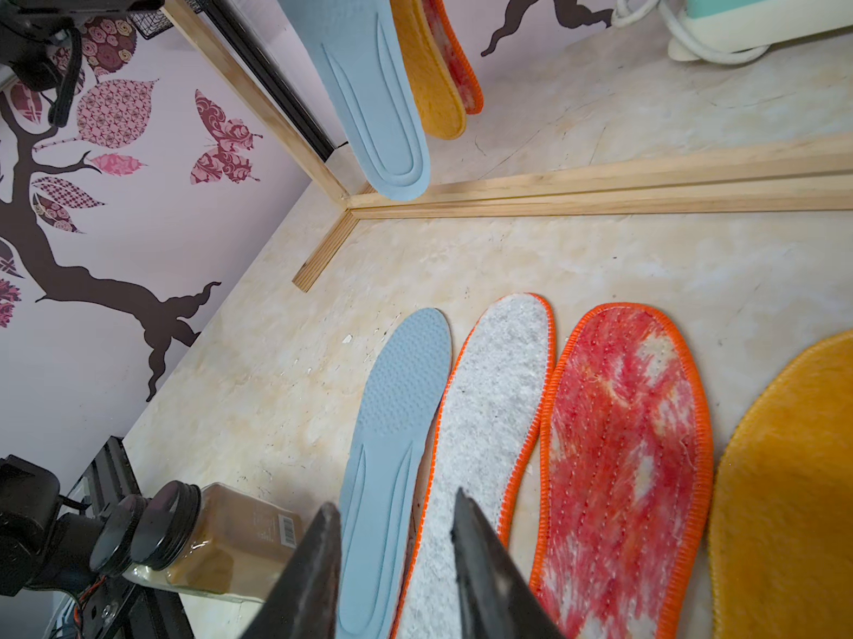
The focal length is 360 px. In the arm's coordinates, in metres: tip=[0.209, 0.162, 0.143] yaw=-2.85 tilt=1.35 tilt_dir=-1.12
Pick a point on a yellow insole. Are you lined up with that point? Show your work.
Yellow insole: pixel (818, 542)
Where the gripper would land if it went straight down: (554, 616)
Gap right in the picture ≈ 0.100 m
Gap up in the picture ≈ 0.011 m
Picture right, in the arm's axes = (cos(yaw), sin(yaw)) = (cos(-2.85), sin(-2.85)) = (-0.958, -0.287)
Picture up, in the arm's axes = (-sin(yaw), cos(yaw)) = (0.287, -0.958)
Move = gap right × picture right + gap up × picture up = 0.100 × (-0.958, -0.287) + 0.011 × (0.287, -0.958) = (-0.093, -0.039) m
Target = tip + move = (0.209, 0.162) + (-0.093, -0.039) = (0.116, 0.123) m
Distance to move = √((-0.093)² + (-0.039)²) = 0.101 m
Lined up (within 0.02 m)? 0.101 ≥ 0.02, so no
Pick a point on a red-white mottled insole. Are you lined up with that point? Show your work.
Red-white mottled insole: pixel (626, 429)
Where the gripper would land if it went straight down: (554, 616)
Gap right in the picture ≈ 0.059 m
Gap up in the picture ≈ 0.066 m
Picture right, in the arm's axes = (cos(yaw), sin(yaw)) = (cos(-2.85), sin(-2.85)) = (-0.958, -0.287)
Picture up, in the arm's axes = (-sin(yaw), cos(yaw)) = (0.287, -0.958)
Move = gap right × picture right + gap up × picture up = 0.059 × (-0.958, -0.287) + 0.066 × (0.287, -0.958) = (-0.038, -0.080) m
Target = tip + move = (0.209, 0.162) + (-0.038, -0.080) = (0.171, 0.082) m
Distance to move = √((-0.038)² + (-0.080)²) = 0.089 m
Lined up (within 0.02 m)? 0.089 ≥ 0.02, so no
